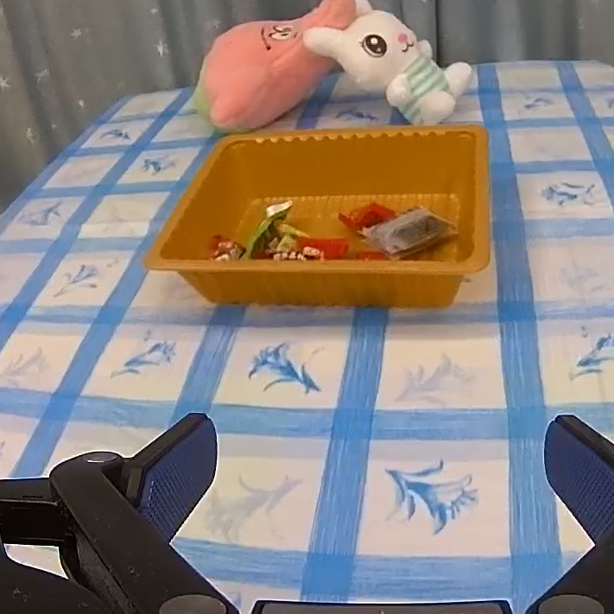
As seen in the photo, which lies farther from the camera: the orange plastic tray or the blue-checked cloth?
A) the blue-checked cloth B) the orange plastic tray

B

Width of the orange plastic tray please.
A) 27.3 cm B) 54.2 cm C) 13.7 cm

A

Looking at this photo, what's the depth of the white rabbit plush?
A) 32.9 cm B) 70.4 cm C) 15.4 cm

B

